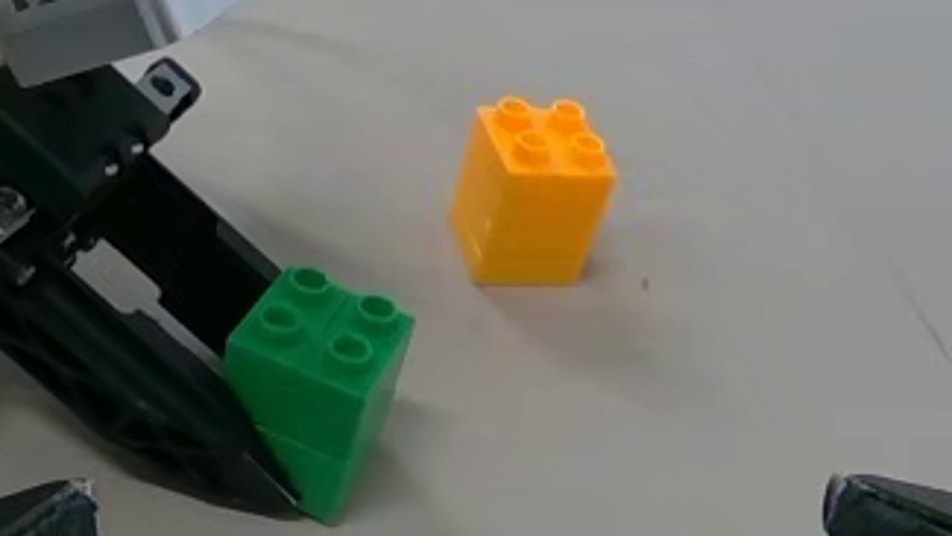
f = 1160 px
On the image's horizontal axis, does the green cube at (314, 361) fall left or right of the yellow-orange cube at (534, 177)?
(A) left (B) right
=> A
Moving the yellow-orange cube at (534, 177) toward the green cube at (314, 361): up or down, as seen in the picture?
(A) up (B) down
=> B
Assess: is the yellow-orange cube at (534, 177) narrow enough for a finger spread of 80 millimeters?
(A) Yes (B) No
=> A
